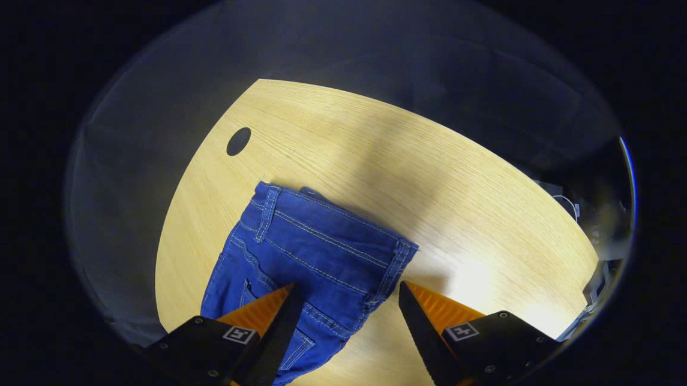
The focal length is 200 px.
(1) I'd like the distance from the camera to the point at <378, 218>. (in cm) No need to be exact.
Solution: I'd say 17cm.
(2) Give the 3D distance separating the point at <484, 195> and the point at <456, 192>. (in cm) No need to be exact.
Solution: Approximately 3cm.
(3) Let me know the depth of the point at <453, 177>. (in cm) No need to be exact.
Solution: I'd say 16cm.
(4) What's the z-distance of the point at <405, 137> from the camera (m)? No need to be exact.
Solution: Roughly 0.19m from the viewpoint.
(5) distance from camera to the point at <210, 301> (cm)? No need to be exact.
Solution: Depth: 17cm.
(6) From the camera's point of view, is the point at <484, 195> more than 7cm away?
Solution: yes
